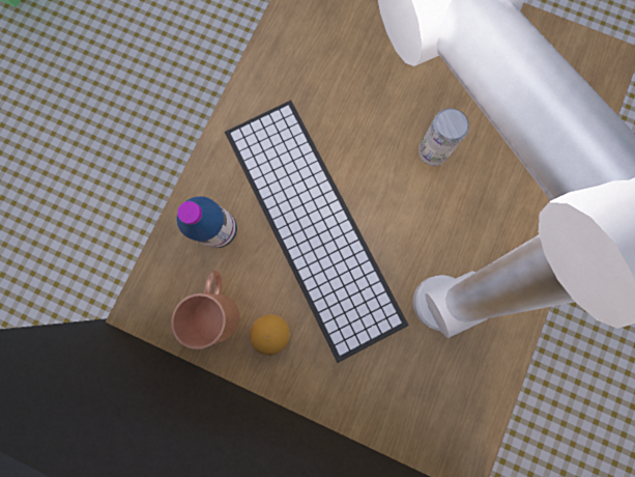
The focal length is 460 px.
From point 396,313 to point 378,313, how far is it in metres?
0.029

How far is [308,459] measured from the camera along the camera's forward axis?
57.7 centimetres

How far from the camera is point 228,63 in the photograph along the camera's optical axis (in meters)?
1.734

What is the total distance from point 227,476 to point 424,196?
523 millimetres

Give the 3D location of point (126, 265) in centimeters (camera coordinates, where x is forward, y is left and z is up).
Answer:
(165.4, 66.9, -9.5)

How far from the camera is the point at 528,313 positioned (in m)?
0.757

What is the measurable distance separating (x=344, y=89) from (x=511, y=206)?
1.168ft

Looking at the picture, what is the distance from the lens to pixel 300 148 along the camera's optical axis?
78.8 centimetres

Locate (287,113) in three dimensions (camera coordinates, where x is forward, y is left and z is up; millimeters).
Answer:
(797, 52, 217)

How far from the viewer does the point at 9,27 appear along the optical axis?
1785 mm

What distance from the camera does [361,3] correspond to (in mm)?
836

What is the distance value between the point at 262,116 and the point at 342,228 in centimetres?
24.2

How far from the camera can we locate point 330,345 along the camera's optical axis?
75.0cm

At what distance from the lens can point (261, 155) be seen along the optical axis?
790 millimetres

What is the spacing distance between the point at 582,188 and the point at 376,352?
57.9cm

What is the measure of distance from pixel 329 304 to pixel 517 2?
0.548 m

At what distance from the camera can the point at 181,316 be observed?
2.334ft

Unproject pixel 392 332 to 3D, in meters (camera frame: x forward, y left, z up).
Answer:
(0.749, -0.120, -0.150)
